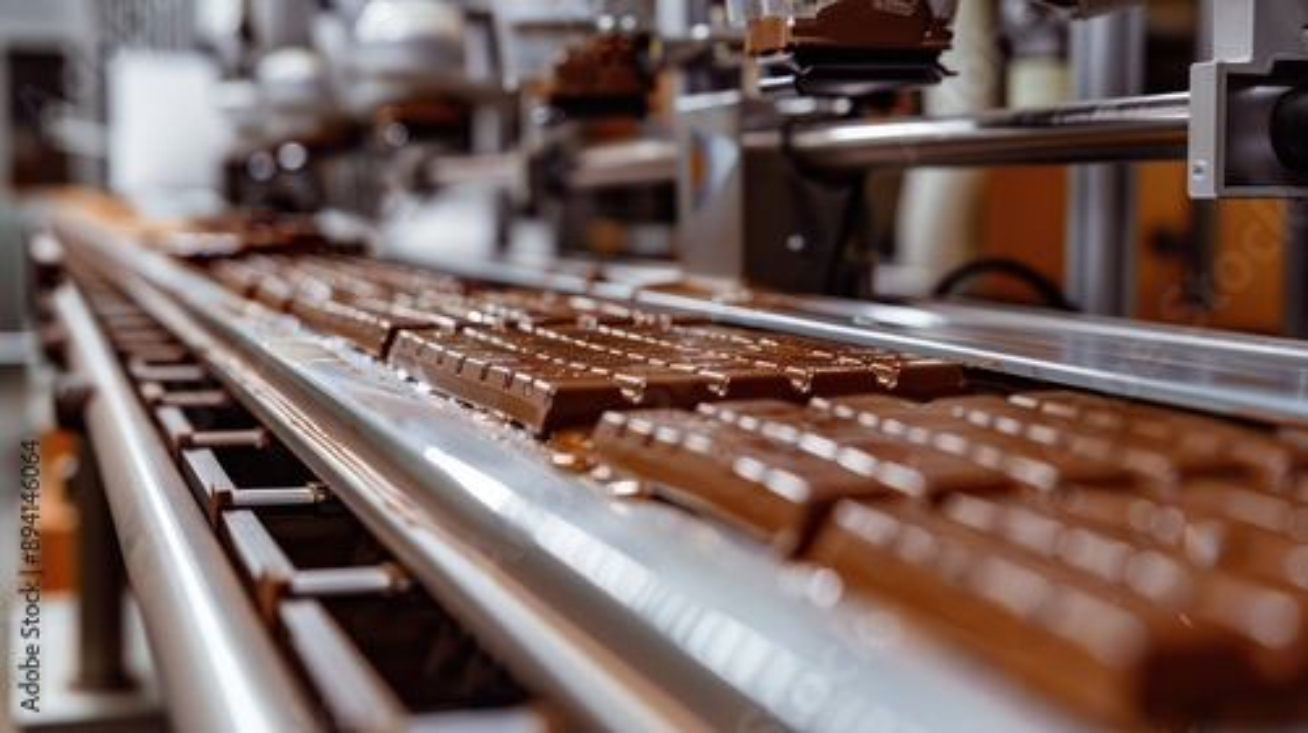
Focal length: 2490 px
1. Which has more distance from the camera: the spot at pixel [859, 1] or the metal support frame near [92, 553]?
Farther: the metal support frame near [92, 553]
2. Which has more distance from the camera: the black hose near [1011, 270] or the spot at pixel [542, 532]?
Farther: the black hose near [1011, 270]
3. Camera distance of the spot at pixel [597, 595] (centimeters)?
The spot at pixel [597, 595] sits about 98.2 centimeters away.
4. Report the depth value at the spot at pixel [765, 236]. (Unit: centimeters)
Close to 175.0 centimeters.
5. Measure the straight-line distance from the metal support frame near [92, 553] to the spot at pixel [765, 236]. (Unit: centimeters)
Approximately 71.8 centimeters.
